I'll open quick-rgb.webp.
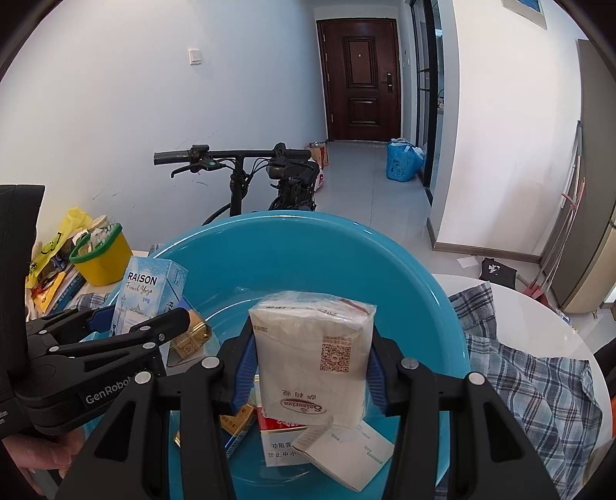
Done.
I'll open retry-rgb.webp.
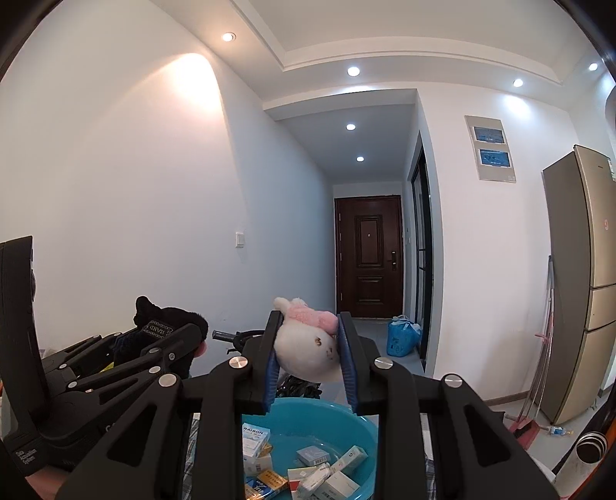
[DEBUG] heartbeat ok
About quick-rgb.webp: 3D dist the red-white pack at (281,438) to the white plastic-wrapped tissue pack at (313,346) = 0.127 metres
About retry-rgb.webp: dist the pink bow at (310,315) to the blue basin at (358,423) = 0.433 metres
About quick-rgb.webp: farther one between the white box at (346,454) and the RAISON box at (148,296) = the RAISON box
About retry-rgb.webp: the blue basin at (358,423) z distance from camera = 0.386 metres
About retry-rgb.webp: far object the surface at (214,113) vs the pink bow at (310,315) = the surface at (214,113)
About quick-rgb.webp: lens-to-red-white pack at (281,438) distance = 0.149 metres
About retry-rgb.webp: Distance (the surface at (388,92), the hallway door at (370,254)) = 2.956 metres
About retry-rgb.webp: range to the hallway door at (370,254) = 4.064 metres
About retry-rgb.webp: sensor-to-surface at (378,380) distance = 0.072 metres
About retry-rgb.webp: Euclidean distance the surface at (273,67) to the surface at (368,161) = 2.142 metres
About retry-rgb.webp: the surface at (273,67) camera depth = 1.243 metres
